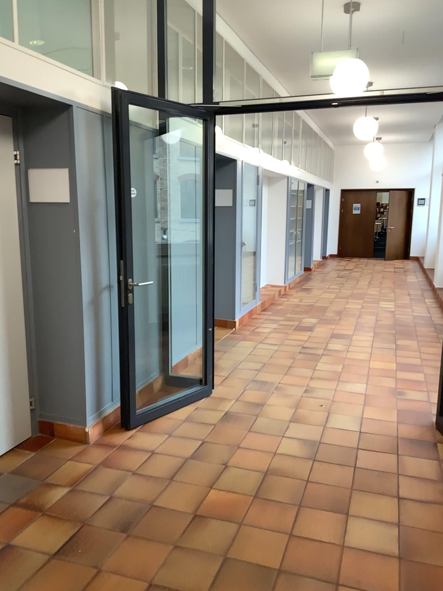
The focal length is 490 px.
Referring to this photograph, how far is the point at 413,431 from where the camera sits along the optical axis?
3.44 metres

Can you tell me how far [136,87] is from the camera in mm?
4066

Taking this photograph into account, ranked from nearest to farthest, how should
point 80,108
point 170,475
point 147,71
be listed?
point 170,475 < point 80,108 < point 147,71

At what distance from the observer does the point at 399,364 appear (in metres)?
4.84

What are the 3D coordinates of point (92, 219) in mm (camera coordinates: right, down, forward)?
(-836, -454, 3201)

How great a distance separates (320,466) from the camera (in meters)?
2.98

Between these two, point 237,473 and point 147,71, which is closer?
point 237,473

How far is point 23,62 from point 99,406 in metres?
2.17

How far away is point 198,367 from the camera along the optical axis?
463 cm

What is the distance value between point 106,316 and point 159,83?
76.8 inches

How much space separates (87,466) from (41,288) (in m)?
1.17

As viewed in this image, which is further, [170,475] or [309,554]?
[170,475]

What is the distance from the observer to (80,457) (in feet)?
10.1

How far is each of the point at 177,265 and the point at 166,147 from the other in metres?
1.00

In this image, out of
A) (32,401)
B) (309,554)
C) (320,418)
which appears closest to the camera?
(309,554)

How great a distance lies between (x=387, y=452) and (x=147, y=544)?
167 centimetres

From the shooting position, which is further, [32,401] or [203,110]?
[203,110]

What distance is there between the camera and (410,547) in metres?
2.28

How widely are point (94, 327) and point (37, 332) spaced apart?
1.26 ft

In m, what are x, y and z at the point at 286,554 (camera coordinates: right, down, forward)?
(0.30, 1.20, 2.22)

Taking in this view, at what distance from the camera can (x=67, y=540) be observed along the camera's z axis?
2.31 meters

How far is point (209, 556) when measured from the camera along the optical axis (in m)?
2.20

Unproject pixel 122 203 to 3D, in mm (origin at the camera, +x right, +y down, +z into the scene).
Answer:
(-646, -564, 3229)
